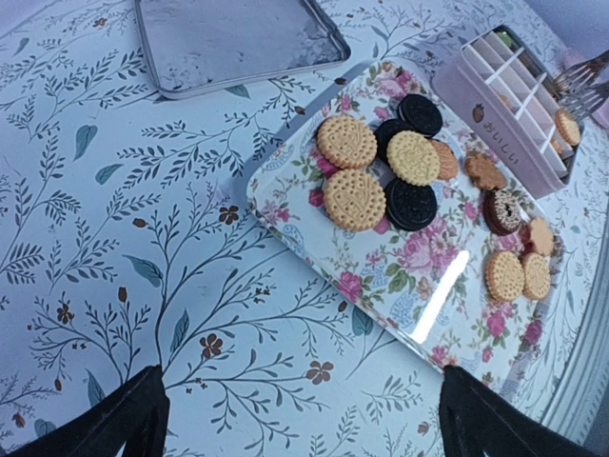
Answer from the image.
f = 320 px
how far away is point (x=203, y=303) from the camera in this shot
0.203 metres

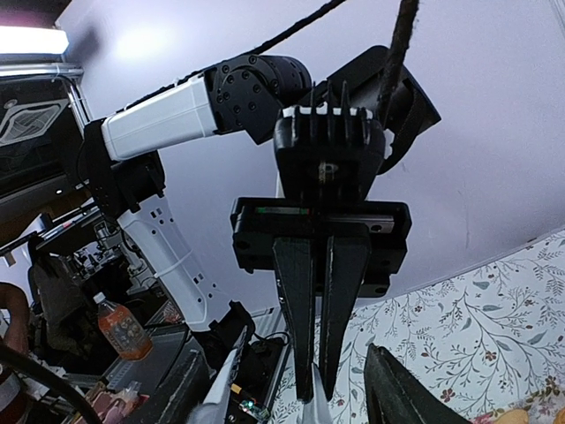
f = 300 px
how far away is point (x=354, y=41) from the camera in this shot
0.439 metres

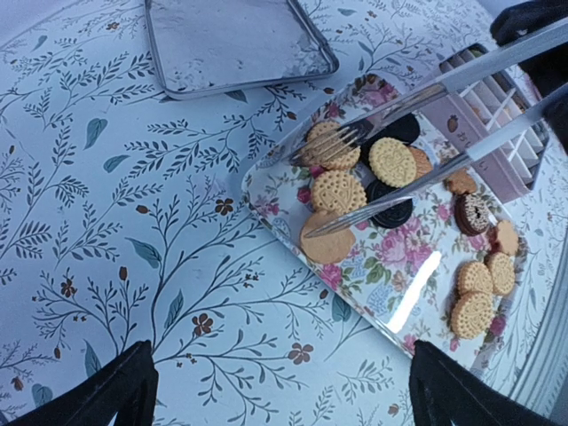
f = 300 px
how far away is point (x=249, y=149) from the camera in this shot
0.250 metres

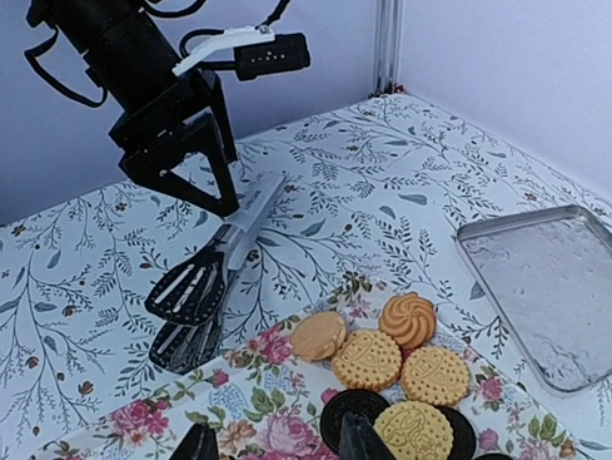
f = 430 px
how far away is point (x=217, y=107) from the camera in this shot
0.351 metres

